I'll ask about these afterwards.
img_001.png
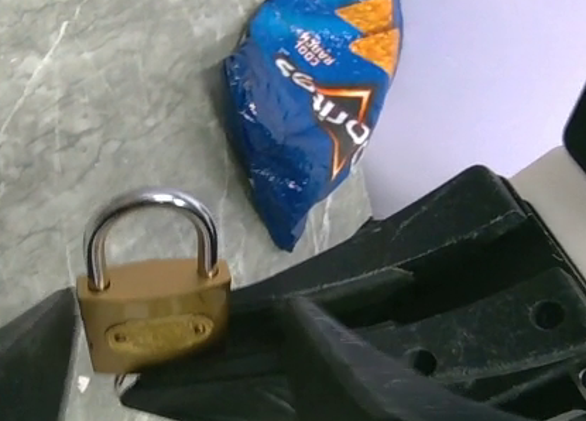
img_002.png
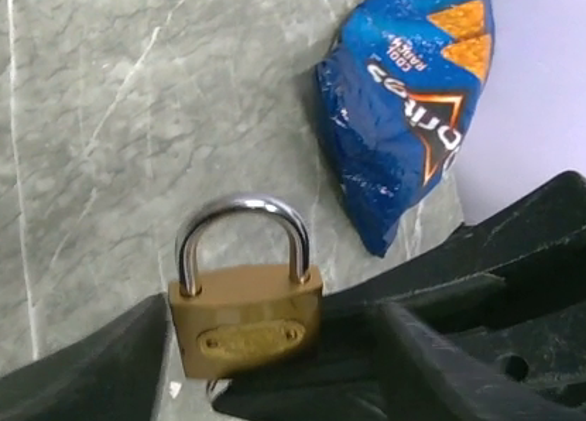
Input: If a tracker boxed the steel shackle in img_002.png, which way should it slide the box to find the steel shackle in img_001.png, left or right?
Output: left
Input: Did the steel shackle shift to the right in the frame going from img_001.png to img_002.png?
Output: yes
